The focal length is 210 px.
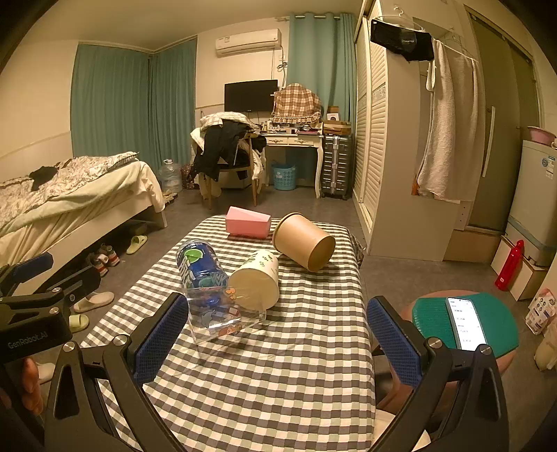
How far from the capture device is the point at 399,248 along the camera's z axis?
124.9 cm

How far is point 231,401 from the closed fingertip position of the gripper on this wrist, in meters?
0.152

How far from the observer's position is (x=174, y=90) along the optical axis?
253.7 centimetres

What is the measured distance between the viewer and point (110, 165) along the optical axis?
102.6cm

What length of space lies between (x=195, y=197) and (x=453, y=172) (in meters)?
2.509

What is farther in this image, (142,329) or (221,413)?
(221,413)

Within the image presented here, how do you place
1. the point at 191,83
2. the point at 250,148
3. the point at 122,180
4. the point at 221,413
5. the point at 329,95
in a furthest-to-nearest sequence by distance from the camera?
the point at 191,83 > the point at 329,95 > the point at 250,148 > the point at 122,180 > the point at 221,413

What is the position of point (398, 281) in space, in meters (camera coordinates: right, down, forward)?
(0.691, 0.276, 1.073)

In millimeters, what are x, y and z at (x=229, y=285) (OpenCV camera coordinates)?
(-66, 71, 282)

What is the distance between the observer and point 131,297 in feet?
0.961

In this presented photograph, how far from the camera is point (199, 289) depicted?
0.843 feet

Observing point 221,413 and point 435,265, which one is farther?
point 435,265

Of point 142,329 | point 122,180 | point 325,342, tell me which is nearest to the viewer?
point 142,329

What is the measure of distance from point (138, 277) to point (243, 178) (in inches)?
65.54

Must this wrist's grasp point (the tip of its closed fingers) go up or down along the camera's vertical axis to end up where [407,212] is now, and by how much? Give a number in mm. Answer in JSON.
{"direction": "up", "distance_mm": 162}

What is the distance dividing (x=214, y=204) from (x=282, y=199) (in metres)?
0.723

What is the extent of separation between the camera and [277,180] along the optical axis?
2.556m

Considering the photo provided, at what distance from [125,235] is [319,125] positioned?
2310 millimetres

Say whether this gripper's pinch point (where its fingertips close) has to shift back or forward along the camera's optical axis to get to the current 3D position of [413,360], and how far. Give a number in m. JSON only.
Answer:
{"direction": "back", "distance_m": 0.071}

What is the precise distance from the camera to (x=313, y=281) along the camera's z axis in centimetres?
35.1

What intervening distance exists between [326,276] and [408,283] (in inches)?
38.64

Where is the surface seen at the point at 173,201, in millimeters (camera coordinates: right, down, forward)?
(-1229, -378, 2292)

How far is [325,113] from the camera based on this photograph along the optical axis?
2252 mm

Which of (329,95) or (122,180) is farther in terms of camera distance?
(329,95)

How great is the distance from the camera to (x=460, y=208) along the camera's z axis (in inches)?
40.37

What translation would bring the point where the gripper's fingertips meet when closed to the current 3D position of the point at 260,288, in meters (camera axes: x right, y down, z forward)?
(-0.025, 0.036, 0.148)

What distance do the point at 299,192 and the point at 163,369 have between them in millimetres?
2449
